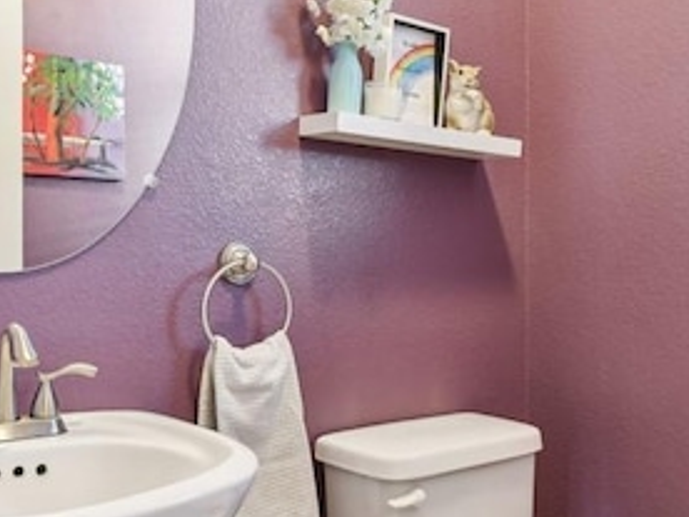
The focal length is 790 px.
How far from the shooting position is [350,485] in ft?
4.37

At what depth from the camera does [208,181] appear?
1.28 m

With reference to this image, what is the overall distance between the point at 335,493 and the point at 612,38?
103 centimetres

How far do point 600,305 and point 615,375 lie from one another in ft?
0.46

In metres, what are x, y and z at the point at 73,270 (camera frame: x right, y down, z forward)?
(-0.40, 0.02, 1.15)

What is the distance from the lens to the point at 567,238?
166 centimetres

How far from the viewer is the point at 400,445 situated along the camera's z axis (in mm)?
1334

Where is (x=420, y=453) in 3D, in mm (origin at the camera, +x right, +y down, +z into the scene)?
(124, 319, 1290)

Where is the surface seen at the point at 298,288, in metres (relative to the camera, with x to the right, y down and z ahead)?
(-0.08, 0.05, 1.39)

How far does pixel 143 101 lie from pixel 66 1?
178 mm

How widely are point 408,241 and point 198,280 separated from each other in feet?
1.50

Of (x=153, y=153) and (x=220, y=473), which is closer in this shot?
(x=220, y=473)

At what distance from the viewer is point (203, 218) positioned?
50.3 inches

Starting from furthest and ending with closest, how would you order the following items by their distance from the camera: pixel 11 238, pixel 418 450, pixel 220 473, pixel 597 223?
pixel 597 223
pixel 418 450
pixel 11 238
pixel 220 473

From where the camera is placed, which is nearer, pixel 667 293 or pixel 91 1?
pixel 91 1

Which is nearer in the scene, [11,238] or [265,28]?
[11,238]

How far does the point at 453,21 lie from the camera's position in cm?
163

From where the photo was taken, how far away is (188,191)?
1.26m

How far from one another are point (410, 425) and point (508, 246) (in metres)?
0.47

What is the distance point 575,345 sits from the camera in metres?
1.65

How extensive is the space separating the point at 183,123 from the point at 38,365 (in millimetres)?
435

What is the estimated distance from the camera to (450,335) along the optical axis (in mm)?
1609

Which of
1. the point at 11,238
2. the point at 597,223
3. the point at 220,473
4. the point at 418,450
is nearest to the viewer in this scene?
the point at 220,473
